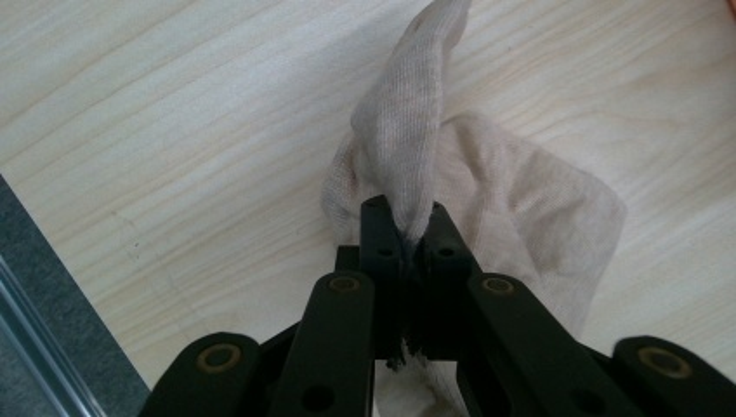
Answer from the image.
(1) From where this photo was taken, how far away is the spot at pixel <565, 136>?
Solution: 5.9 inches
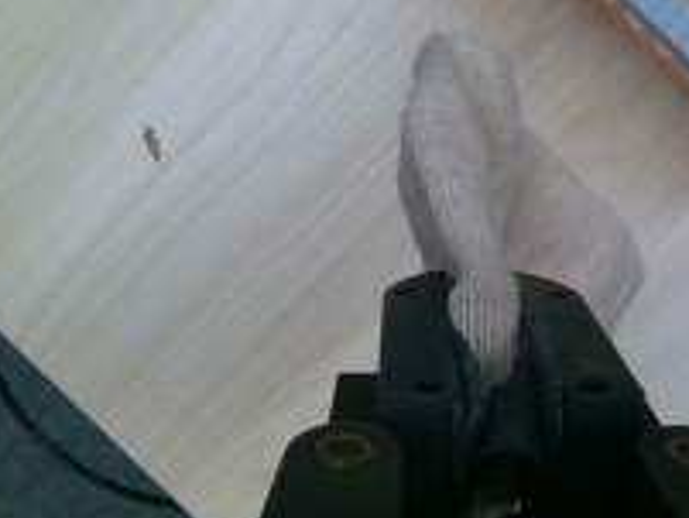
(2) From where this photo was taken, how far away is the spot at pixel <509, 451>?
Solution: 3.2 inches
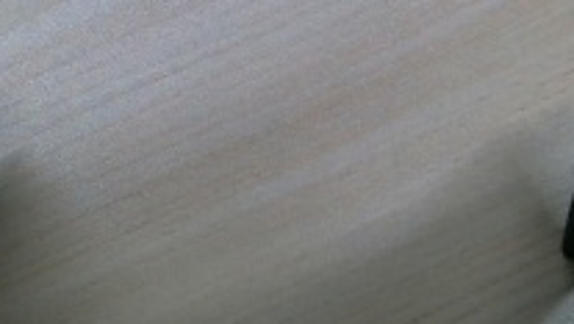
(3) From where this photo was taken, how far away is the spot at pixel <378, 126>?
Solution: 4.0 inches
